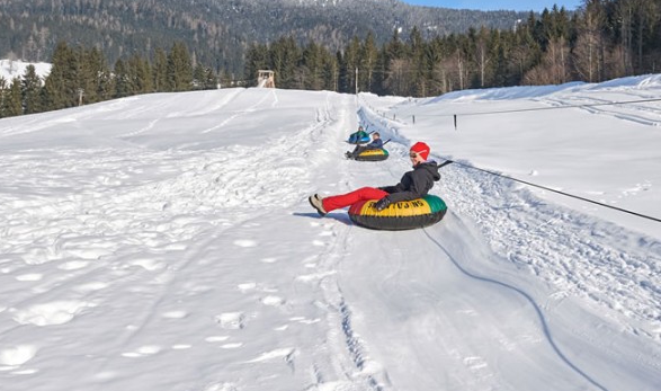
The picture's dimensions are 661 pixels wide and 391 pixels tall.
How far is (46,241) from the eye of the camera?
687 cm

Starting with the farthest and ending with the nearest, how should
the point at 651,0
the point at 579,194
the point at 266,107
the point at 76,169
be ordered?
the point at 651,0, the point at 266,107, the point at 76,169, the point at 579,194

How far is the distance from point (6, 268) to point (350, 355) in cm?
396

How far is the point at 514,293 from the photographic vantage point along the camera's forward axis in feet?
15.4

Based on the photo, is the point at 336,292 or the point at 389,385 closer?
the point at 389,385

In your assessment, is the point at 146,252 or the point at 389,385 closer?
the point at 389,385

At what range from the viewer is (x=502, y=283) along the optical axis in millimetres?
4998

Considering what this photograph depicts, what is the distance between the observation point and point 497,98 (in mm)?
35399

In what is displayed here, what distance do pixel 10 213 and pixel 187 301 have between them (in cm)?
468

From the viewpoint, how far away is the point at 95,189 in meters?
10.4

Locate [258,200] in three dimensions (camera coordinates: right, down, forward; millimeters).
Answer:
(-1265, 71, 10004)

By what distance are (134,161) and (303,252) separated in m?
9.79

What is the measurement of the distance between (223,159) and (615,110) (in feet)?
44.6

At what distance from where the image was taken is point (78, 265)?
5.99m

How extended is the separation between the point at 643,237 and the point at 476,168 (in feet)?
20.4

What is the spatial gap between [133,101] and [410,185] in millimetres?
39547

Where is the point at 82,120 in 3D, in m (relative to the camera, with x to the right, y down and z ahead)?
(-14.11, -4.35, 32.49)

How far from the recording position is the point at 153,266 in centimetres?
603

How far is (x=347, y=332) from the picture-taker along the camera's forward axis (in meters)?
4.16

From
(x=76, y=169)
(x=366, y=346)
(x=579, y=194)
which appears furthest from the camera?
(x=76, y=169)

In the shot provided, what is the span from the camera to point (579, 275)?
4884 mm

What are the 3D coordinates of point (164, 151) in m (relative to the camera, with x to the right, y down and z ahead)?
(-5.23, -1.41, 17.96)

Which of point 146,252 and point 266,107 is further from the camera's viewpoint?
point 266,107
